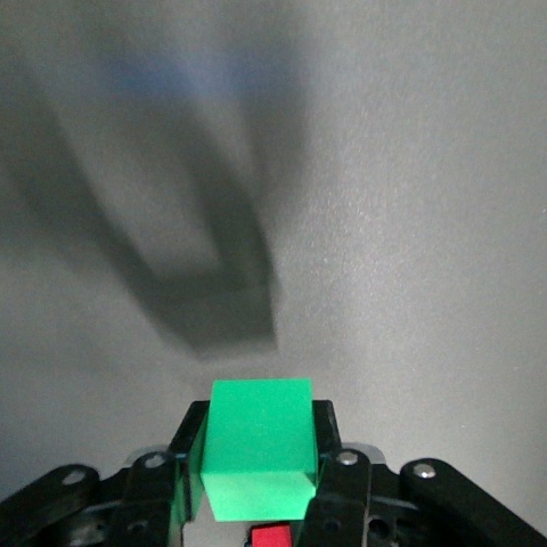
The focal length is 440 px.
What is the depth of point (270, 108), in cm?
12.7
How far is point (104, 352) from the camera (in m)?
0.177
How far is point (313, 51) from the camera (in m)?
0.120
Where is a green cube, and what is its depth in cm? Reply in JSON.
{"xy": [260, 450], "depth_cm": 13.6}
